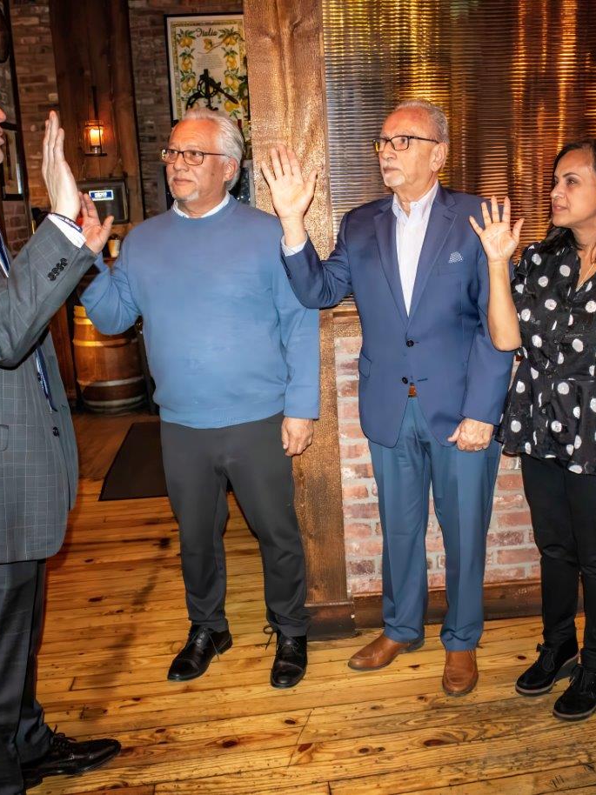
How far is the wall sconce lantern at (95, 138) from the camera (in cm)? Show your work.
Opposite edges: (92, 120), (95, 156)
Physical size ≈ 32.7 cm
Apparent size = sqrt((95 - 92)^2 + (156 - 120)^2) = 36 px
Focal length ≈ 790 px
Depth = focal length * physical size / apparent size = 790 * 32.7 / 36 = 717.6 cm
